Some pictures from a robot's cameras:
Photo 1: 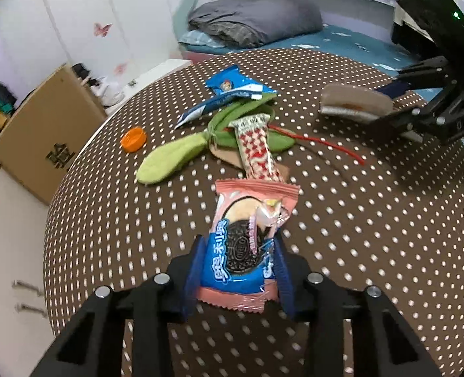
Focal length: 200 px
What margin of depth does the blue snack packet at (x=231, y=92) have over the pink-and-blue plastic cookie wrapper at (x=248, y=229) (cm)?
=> around 5.9 cm
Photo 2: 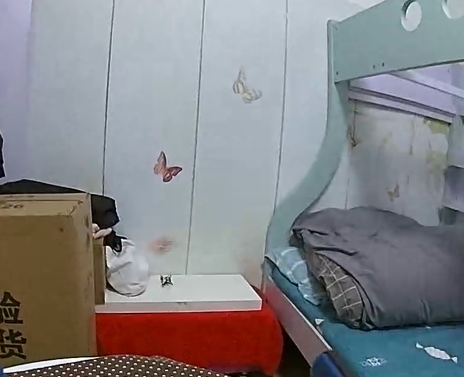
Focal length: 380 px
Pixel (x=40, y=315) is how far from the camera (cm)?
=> around 90.5 cm
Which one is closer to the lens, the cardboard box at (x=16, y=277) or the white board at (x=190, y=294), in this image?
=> the cardboard box
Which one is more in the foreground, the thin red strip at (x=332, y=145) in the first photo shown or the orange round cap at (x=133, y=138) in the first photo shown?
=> the thin red strip
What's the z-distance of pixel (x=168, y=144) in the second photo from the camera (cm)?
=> around 165.2 cm
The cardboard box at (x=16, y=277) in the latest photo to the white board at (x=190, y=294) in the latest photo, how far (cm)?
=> around 78.8 cm
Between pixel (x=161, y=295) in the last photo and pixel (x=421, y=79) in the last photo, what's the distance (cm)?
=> around 146.8 cm
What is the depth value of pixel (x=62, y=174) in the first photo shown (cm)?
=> around 62.5 cm
